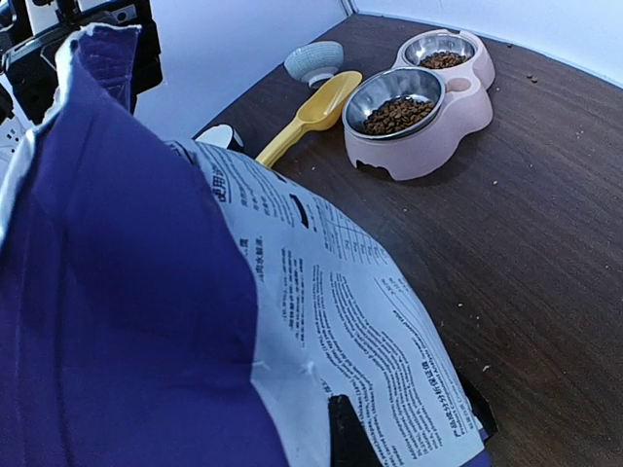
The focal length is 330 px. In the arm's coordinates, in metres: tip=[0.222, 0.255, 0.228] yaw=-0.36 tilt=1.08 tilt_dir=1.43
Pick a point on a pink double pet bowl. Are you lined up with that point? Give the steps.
Pink double pet bowl: pixel (419, 150)
Spot straight below the gripper: (414, 421)
Gap right in the image ~ 0.058 m
Gap up in the image ~ 0.281 m
Image right, in the arm's axes = (cos(yaw), sin(yaw)) = (cos(-0.36), sin(-0.36)) = (0.936, -0.352)
Image up, in the arm's axes = (-sin(yaw), cos(yaw)) = (0.352, 0.936)
Move = gap right * image right + gap up * image up = 0.058 * (0.936, -0.352) + 0.281 * (0.352, 0.936) = (0.153, 0.243) m
Target = tip + move = (0.222, 0.255) + (0.153, 0.243) = (0.375, 0.498) m
Distance to move = sqrt(0.153**2 + 0.243**2) = 0.287 m
Lined up (within 0.02 m)? 0.287 >= 0.02, so no
